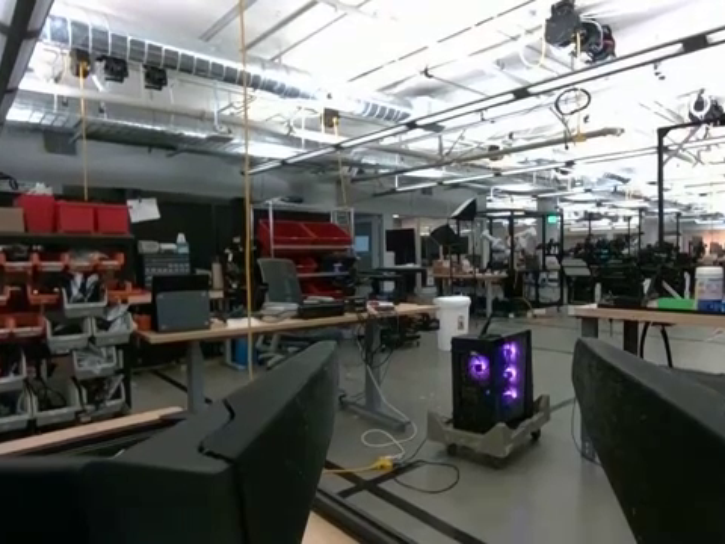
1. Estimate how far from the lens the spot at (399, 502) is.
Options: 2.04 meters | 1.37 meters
2.04 meters
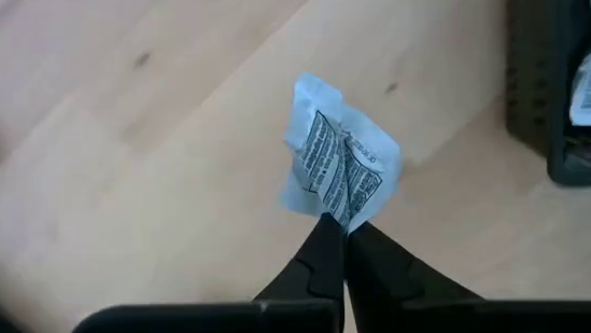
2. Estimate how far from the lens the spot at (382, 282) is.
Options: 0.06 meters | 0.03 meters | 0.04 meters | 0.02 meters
0.06 meters
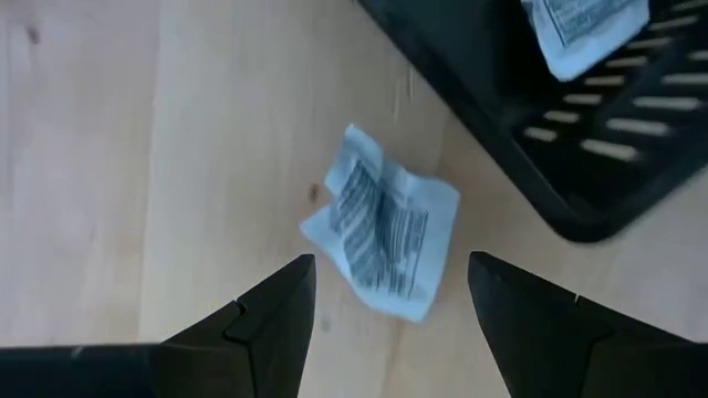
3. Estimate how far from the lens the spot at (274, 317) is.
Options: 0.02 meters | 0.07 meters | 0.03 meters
0.07 meters
